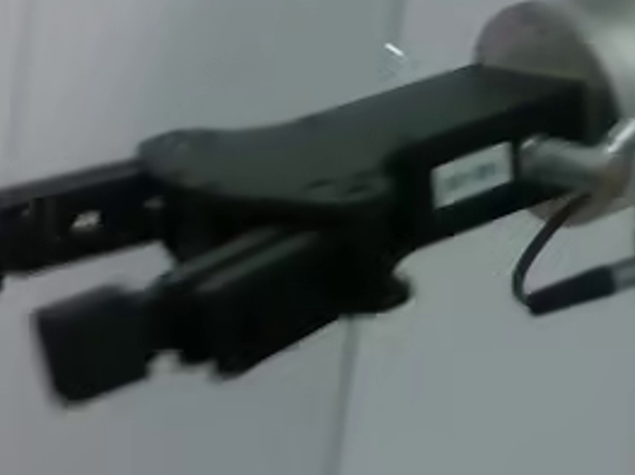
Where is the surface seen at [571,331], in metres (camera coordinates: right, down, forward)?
(0.166, 0.062, 0.958)

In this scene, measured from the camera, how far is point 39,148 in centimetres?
68.1

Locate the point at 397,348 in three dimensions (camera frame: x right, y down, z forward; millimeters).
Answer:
(54, 75, 995)

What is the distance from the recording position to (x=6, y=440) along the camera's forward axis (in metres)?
0.680

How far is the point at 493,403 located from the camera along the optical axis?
97.0 cm

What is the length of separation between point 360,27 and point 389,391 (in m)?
0.244

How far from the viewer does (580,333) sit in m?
0.957

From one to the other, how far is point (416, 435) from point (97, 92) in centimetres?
37.7

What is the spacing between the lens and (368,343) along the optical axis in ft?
3.285

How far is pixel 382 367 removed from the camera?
0.997 meters

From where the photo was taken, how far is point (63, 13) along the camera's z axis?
0.689m

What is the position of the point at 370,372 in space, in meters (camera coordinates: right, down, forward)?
(0.036, 0.092, 0.999)

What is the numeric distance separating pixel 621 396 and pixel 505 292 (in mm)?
101

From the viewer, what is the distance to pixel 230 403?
0.875 metres

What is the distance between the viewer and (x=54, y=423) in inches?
28.07
